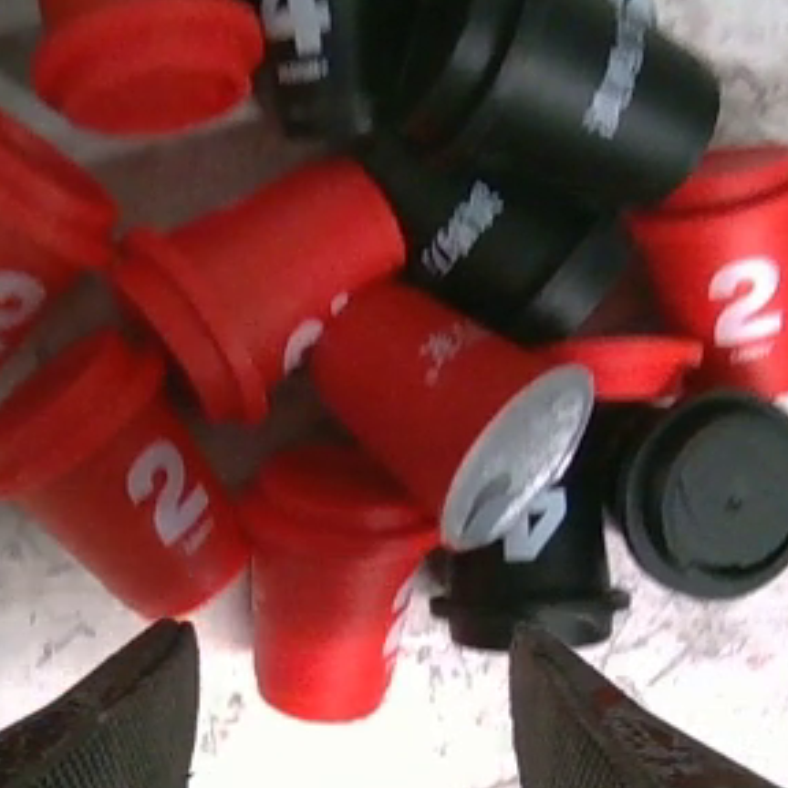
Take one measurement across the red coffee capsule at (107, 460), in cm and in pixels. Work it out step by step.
Real size: about 4.5 cm
Edges: (28, 381), (228, 580)
Size in pixels = sqrt((228 - 28)^2 + (580 - 381)^2) = 282 px
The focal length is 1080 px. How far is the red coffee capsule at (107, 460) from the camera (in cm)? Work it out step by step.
Depth = focal length * real size / size in pixels = 1080 * 4.5 / 282 = 17.2 cm
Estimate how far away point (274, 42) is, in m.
0.168
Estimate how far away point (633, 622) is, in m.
0.225
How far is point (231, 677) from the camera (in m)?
0.208
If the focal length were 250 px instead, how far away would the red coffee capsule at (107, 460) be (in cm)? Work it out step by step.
Depth = focal length * real size / size in pixels = 250 * 4.5 / 282 = 4.0 cm
